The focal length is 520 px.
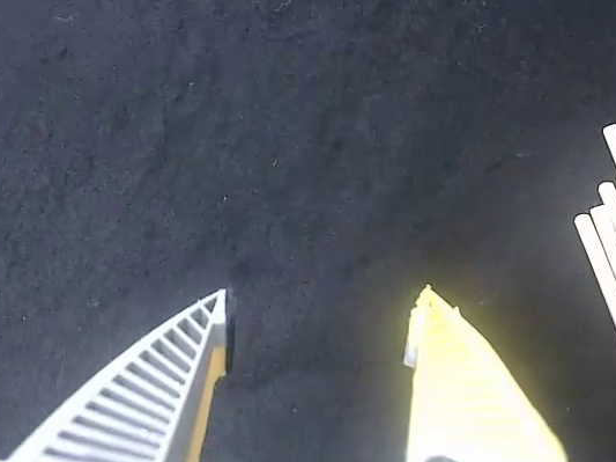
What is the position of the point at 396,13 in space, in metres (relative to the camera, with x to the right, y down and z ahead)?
(0.040, -0.099, 0.241)

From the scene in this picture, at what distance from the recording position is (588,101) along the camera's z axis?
223mm

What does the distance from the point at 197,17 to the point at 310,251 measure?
129 mm

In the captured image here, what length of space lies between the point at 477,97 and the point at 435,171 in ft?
0.121

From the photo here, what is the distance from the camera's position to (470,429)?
0.086 m

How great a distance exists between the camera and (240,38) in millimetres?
252

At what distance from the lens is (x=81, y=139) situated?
0.259 m

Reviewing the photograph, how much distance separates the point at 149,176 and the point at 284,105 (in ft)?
0.241

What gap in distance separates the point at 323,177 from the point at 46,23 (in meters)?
0.170

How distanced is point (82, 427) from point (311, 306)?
151mm

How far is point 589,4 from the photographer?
0.228 meters

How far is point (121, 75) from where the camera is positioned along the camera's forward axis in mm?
259

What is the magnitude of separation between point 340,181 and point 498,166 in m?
0.067

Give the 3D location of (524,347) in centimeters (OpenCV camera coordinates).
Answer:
(8.6, 4.6, 21.5)

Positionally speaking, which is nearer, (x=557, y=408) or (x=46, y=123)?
(x=557, y=408)

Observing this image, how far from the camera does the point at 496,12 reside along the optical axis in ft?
0.768

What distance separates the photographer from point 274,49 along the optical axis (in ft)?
0.814

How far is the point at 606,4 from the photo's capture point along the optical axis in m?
0.227

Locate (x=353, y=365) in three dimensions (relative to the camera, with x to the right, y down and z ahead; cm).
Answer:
(1.9, 5.7, 22.5)
